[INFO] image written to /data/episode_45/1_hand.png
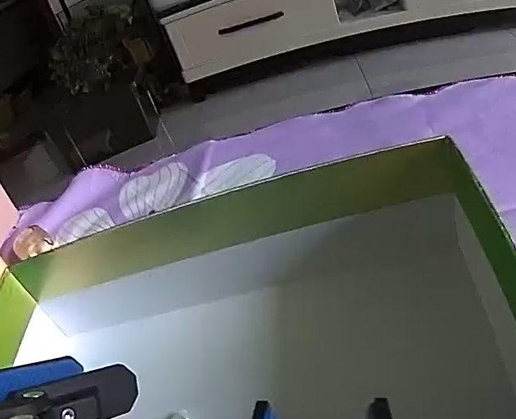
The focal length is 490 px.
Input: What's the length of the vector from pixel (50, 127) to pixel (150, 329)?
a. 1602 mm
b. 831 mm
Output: a. 1602 mm
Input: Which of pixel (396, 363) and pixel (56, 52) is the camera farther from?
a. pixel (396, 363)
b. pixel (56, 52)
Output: b. pixel (56, 52)
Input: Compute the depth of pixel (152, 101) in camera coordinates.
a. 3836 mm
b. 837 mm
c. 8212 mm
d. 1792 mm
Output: d. 1792 mm
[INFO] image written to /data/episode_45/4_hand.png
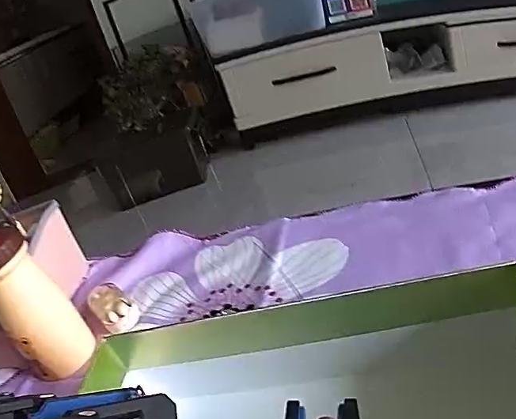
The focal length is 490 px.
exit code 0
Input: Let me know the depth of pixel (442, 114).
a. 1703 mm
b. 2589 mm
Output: a. 1703 mm
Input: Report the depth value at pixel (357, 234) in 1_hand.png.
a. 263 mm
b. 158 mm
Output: a. 263 mm
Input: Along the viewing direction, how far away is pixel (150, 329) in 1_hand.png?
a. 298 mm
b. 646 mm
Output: a. 298 mm
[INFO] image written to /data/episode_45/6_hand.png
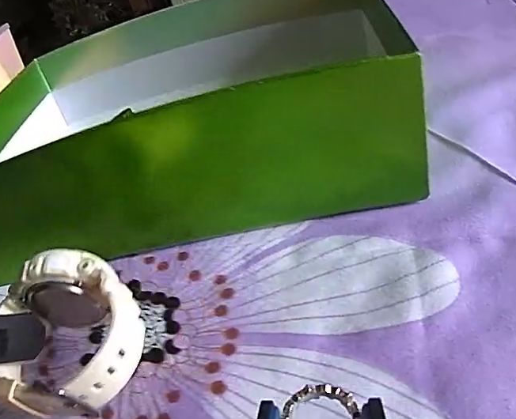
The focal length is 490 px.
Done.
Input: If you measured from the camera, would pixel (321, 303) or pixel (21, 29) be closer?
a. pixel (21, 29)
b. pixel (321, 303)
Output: b. pixel (321, 303)
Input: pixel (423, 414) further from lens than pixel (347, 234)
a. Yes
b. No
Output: b. No
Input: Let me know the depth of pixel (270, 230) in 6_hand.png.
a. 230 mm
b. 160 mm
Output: a. 230 mm
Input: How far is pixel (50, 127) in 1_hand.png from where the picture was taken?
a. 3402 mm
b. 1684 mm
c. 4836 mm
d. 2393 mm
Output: b. 1684 mm
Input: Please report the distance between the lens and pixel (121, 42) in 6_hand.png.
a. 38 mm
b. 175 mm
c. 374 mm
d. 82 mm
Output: c. 374 mm
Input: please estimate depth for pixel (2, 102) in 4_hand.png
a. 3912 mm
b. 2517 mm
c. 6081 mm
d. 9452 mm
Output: b. 2517 mm
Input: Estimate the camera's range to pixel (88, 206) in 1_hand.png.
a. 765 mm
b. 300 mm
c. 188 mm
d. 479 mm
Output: d. 479 mm
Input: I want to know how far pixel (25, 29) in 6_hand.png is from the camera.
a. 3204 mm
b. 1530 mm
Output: a. 3204 mm
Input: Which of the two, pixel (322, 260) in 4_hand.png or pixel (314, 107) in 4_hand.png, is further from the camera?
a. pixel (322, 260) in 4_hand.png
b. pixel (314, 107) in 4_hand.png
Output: b. pixel (314, 107) in 4_hand.png
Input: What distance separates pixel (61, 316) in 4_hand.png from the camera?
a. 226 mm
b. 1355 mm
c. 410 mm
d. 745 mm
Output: c. 410 mm
